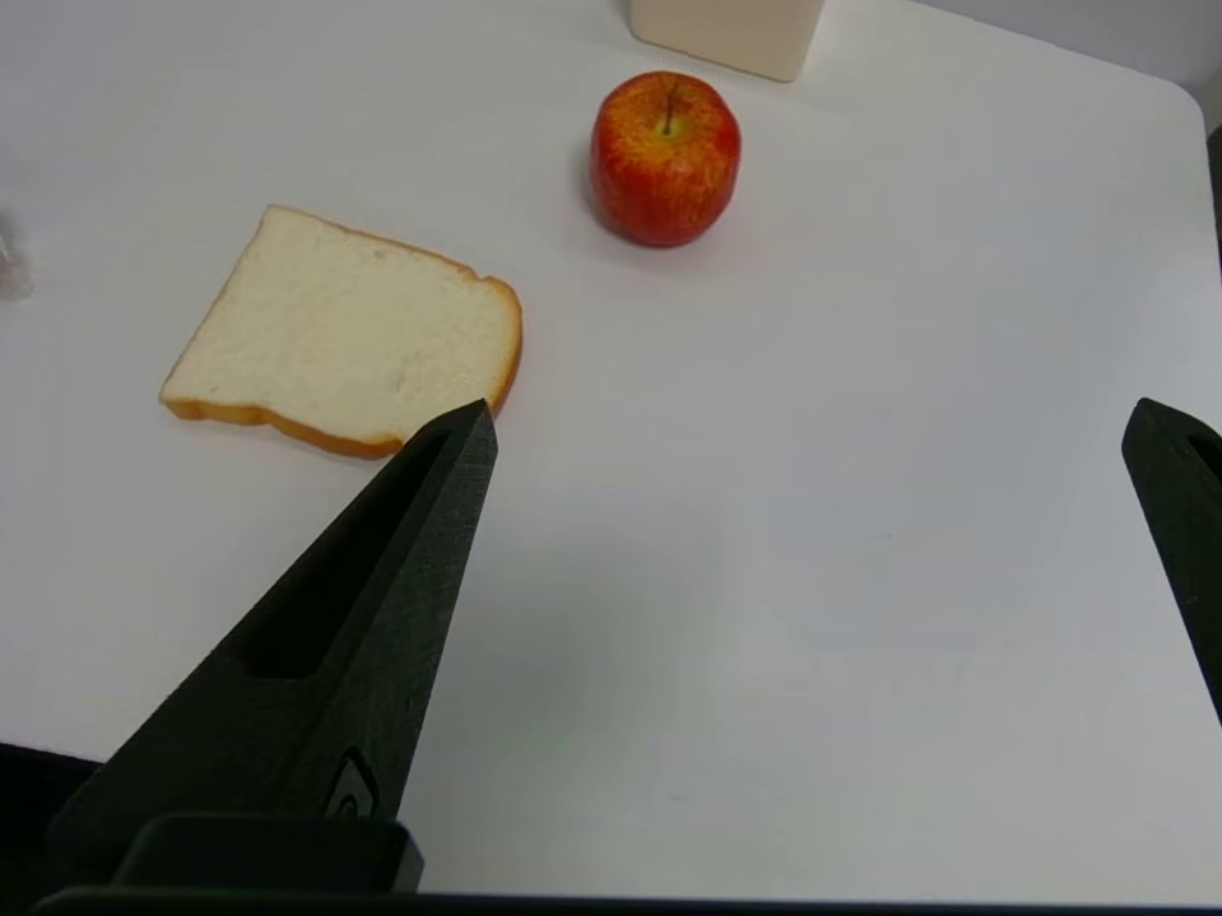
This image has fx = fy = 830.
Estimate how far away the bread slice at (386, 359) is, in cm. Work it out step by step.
Actual size ~ 13.4 cm
Edges: (212, 305), (504, 397)
Size in pixels = sqrt((504 - 212)**2 + (397 - 305)**2) = 306 px
Distance from the camera = focal length * actual size / size in pixels = 830 * 13.4 / 306 = 36.3 cm
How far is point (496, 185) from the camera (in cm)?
44.7
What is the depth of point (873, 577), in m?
0.39
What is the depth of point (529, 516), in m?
0.37
